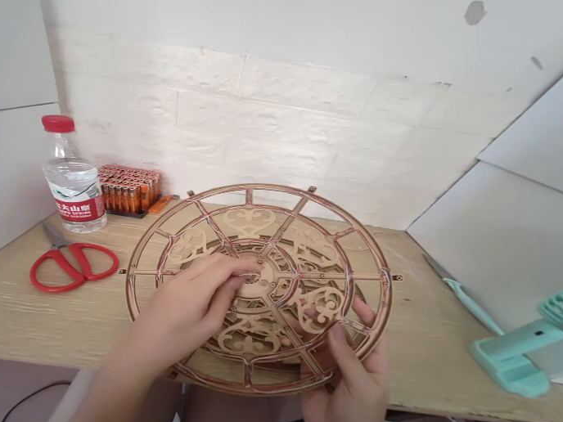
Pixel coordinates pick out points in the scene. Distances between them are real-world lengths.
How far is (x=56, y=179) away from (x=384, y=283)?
422 millimetres

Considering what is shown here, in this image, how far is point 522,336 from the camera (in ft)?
1.101

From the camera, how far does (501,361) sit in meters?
0.349

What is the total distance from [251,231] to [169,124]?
319mm

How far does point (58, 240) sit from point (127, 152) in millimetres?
246

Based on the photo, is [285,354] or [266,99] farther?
[266,99]

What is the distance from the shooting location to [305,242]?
27.5 centimetres

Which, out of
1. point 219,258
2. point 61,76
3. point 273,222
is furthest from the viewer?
point 61,76

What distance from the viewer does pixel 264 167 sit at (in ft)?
1.659

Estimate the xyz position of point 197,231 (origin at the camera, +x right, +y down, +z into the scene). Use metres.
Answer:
(-0.095, 0.031, 0.277)

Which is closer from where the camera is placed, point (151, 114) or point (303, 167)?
point (151, 114)

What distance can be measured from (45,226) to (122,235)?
126 mm

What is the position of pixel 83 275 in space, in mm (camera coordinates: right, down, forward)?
(-255, 110, 291)

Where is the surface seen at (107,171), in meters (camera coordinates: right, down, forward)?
(-0.330, -0.100, 0.436)

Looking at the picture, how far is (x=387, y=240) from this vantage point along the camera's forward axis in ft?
1.900

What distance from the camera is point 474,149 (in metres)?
0.521

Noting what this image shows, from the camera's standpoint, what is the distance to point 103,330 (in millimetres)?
245

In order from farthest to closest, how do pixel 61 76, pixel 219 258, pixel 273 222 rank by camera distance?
pixel 61 76 → pixel 273 222 → pixel 219 258

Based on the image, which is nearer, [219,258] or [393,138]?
[219,258]

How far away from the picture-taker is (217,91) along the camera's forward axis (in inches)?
15.72

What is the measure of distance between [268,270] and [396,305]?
0.244 meters

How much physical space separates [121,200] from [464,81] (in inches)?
23.32

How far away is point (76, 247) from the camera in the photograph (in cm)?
33.2
